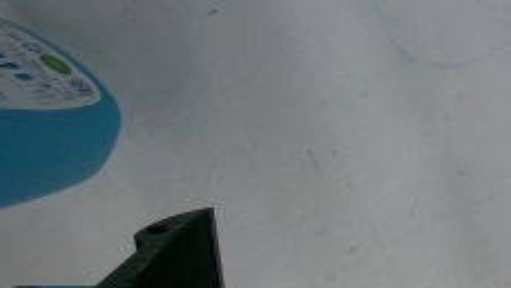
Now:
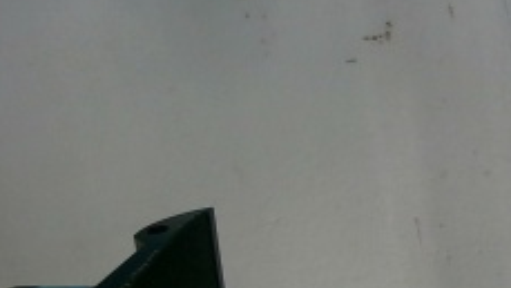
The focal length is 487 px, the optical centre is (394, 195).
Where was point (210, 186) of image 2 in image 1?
[115, 155]
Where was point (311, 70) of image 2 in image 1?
[177, 28]
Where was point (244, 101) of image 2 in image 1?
[124, 70]
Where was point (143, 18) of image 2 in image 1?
[13, 10]
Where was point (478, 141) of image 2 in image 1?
[349, 65]
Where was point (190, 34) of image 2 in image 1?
[59, 16]
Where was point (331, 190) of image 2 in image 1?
[224, 139]
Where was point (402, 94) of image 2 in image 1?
[267, 34]
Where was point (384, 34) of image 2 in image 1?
out of view
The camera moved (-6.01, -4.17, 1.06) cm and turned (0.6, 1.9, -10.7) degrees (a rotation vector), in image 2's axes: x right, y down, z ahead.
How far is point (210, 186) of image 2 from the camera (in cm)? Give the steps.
Match in image 1: (115, 155)
Lens distortion: small
With the camera's turn undone = (115, 155) rotated by (-0.6, -1.9, 10.7) degrees = (106, 106)
Shift in x = 106 - 210 = -104 px
Pixels from centre = 106 - 394 = -288 px
Depth = (focal length * move right - pixels from centre * move ahead) / shift = (487 * (-6.01) - (-288) * 1.06) / (-104) = (-2926.87 - (-305.28)) / (-104) = -2621.59 / (-104) = 25.2 cm
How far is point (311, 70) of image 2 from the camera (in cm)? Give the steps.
Match in image 1: (177, 28)
Lens distortion: small
With the camera's turn undone = (177, 28) rotated by (-0.6, -1.9, 10.7) degrees = (193, -8)
Shift in x = 193 - 311 = -118 px
Pixels from centre = 193 - 394 = -201 px
Depth = (focal length * move right - pixels from centre * move ahead) / shift = (487 * (-6.01) - (-201) * 1.06) / (-118) = (-2926.87 - (-213.06)) / (-118) = -2713.81 / (-118) = 23.0 cm
